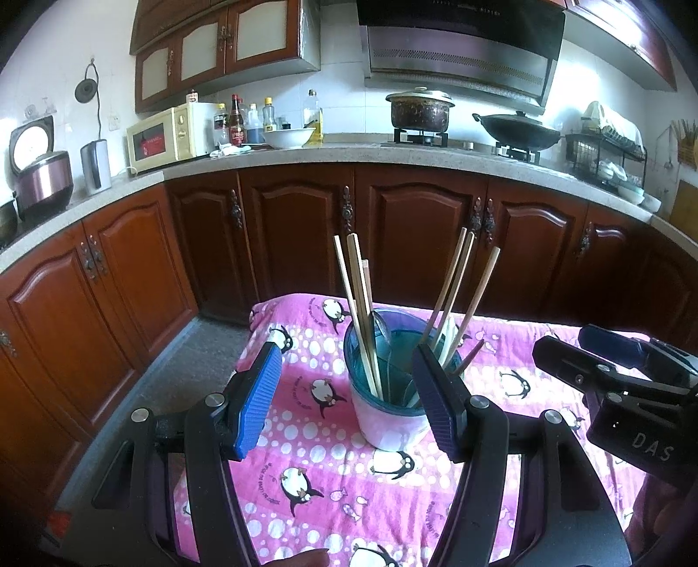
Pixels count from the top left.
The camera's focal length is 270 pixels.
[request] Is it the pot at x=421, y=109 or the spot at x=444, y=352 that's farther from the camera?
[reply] The pot at x=421, y=109 is the more distant one.
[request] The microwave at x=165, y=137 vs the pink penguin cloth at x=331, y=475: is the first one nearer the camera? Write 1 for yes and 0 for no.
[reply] 0
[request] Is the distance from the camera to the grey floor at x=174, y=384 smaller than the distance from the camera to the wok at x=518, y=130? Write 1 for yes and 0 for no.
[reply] 0
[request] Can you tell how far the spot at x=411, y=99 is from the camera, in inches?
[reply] Looks like 28.5 inches.
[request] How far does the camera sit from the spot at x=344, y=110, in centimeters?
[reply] It's roughly 111.0 centimeters from the lens.
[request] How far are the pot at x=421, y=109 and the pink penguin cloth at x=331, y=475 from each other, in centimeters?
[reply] About 97.6 centimeters apart.
